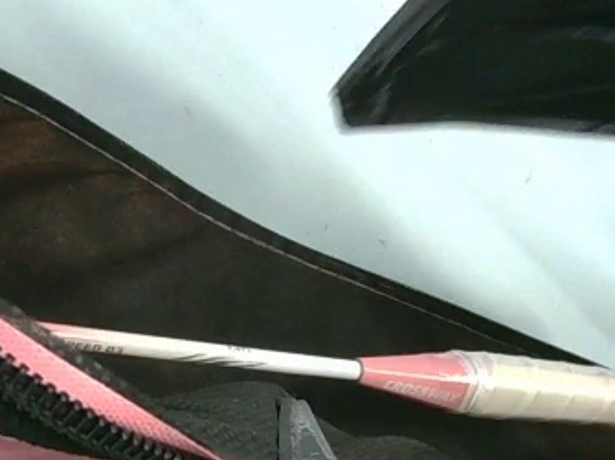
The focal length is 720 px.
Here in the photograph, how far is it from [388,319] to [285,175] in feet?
0.283

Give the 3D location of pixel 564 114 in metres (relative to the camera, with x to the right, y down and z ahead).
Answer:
(0.058, -0.026, 0.171)

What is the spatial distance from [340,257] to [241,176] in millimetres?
62

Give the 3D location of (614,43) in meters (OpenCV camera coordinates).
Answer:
(0.066, -0.040, 0.164)

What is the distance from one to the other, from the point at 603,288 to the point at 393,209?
0.495 ft

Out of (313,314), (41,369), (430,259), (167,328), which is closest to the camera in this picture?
(41,369)

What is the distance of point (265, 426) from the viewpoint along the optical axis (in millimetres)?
123

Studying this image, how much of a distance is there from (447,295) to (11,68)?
23.4 centimetres

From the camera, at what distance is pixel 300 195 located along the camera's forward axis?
0.357 meters

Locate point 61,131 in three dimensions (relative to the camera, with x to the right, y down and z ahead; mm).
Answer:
(-106, -42, 310)

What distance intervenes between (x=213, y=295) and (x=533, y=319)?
0.189 metres

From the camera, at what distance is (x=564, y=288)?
42.2cm

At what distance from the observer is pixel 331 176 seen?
0.371 meters

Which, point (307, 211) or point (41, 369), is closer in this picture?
point (41, 369)

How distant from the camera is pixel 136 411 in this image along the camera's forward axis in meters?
0.104

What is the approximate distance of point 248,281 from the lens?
32.3 cm

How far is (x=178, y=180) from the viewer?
1.073ft

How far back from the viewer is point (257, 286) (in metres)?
0.324

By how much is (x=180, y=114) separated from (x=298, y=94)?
0.222 feet

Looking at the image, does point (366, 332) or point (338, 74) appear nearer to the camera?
point (366, 332)

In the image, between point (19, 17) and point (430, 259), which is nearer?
point (19, 17)

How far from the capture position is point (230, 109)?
0.357m

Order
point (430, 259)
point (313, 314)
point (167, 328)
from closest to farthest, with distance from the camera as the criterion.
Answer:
1. point (167, 328)
2. point (313, 314)
3. point (430, 259)
